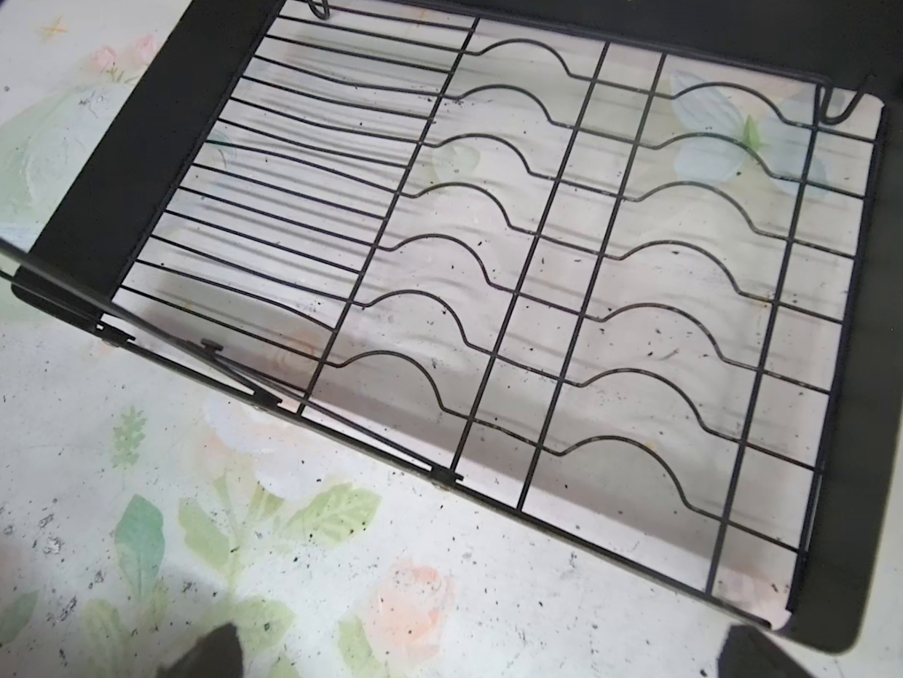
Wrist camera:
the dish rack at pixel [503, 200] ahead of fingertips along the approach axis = 24.8 cm
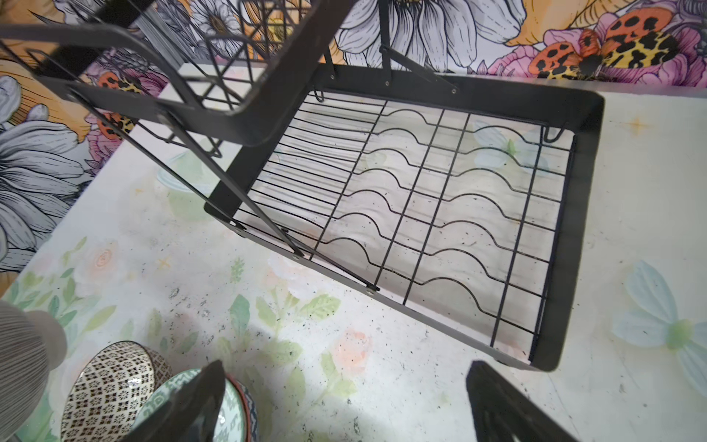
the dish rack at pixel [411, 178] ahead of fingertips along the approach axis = 27.5 cm
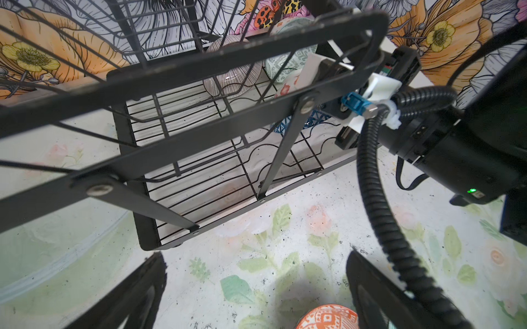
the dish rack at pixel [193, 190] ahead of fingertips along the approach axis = 19.5 cm
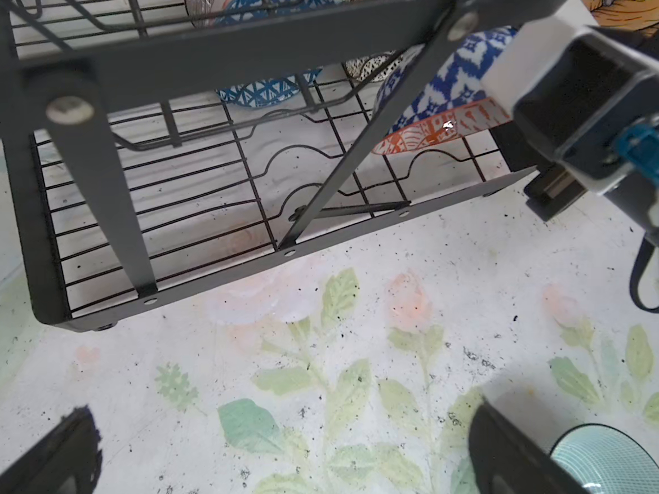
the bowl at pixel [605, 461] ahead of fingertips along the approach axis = 11.2 cm
